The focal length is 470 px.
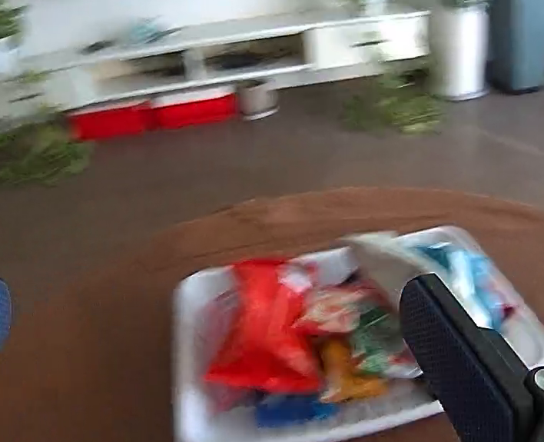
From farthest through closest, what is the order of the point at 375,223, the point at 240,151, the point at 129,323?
1. the point at 240,151
2. the point at 375,223
3. the point at 129,323

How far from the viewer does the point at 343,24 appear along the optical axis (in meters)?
1.829

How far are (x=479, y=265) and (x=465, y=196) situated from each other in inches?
7.93

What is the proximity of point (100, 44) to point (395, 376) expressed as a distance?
2038mm

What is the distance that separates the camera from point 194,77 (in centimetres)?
195.7

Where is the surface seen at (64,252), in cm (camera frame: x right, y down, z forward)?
(-64.6, 11.4, 139.5)

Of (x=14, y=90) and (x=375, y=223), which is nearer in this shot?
(x=375, y=223)

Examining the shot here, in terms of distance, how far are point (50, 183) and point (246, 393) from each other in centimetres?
170.8

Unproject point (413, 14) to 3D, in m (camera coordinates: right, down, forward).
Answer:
(0.636, -0.853, 1.845)

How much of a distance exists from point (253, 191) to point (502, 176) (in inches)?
34.46

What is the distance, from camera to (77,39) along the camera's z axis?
196.8 centimetres

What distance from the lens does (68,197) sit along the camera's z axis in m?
1.677

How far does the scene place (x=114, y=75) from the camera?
206.3cm

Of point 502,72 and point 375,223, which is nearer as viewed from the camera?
point 375,223

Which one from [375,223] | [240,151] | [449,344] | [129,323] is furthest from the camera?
[240,151]

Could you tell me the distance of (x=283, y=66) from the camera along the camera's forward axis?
1.979m

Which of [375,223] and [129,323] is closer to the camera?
[129,323]

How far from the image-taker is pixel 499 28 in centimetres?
197.5

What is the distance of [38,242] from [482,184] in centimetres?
149.9

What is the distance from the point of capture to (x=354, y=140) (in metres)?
1.843

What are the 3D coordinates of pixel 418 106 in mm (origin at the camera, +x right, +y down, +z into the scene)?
(628, -460, 1901)

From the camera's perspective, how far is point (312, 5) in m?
2.081

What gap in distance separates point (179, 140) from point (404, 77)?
3.460 ft
